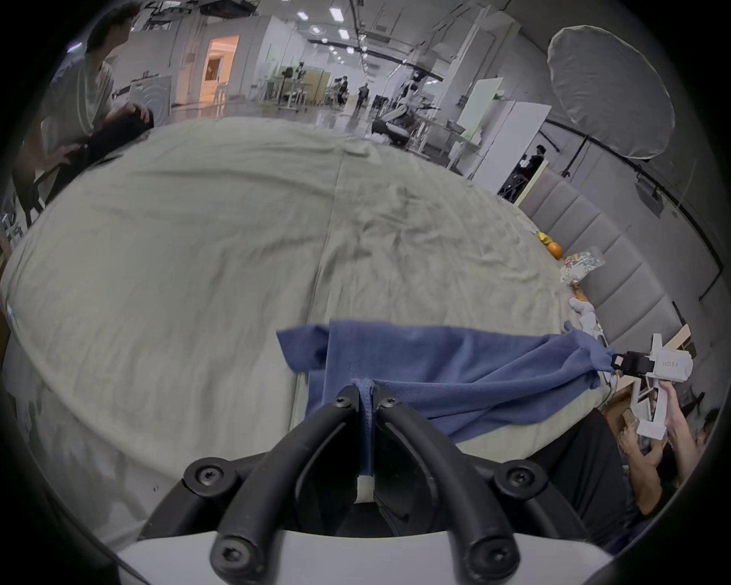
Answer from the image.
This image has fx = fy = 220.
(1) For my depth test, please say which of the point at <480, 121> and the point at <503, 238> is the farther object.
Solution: point at <480, 121>
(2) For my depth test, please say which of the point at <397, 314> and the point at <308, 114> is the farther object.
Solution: point at <308, 114>
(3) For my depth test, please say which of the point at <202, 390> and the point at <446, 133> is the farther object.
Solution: point at <446, 133>
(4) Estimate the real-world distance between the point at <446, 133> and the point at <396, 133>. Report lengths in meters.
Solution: 1.74
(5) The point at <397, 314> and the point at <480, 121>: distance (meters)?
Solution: 4.23
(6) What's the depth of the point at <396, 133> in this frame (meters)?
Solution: 3.11
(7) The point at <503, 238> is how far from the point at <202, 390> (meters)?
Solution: 0.78
